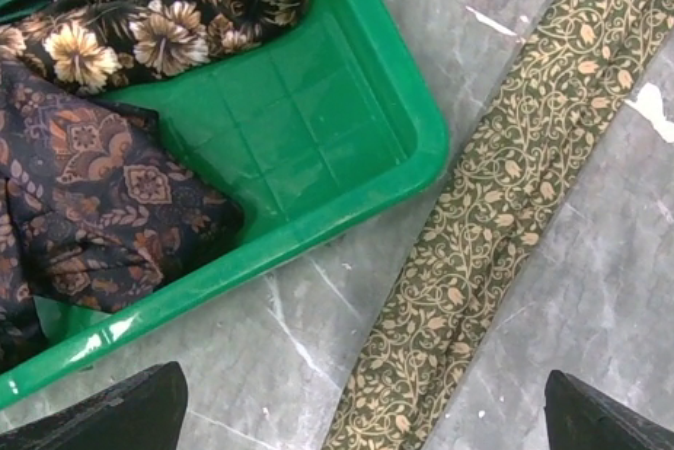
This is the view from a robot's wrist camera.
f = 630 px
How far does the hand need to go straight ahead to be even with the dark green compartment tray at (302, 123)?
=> Around 163 millimeters.
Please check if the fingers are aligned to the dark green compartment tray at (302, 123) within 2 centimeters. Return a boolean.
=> False
